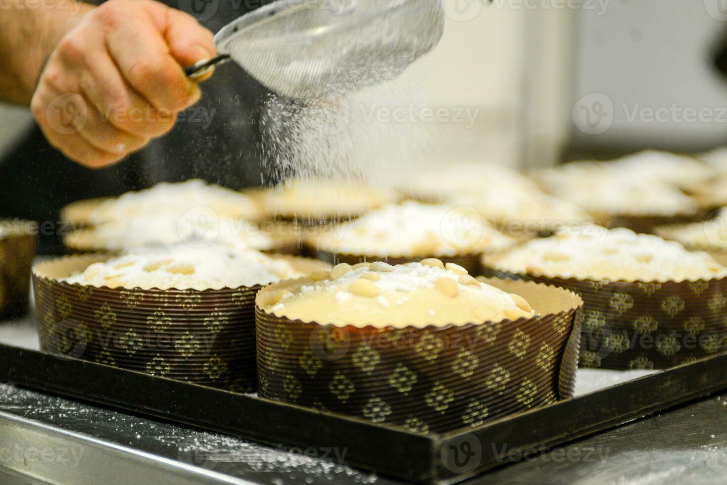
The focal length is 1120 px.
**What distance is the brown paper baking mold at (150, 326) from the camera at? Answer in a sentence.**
Along the camera's viewing axis, the brown paper baking mold at (150, 326) is 674 mm out.

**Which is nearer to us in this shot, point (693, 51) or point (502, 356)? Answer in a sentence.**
Between point (693, 51) and point (502, 356), the lens is nearest to point (502, 356).

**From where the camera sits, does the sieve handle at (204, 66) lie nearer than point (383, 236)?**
yep

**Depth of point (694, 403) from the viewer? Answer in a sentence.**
From the lens, point (694, 403) is about 645 mm away.

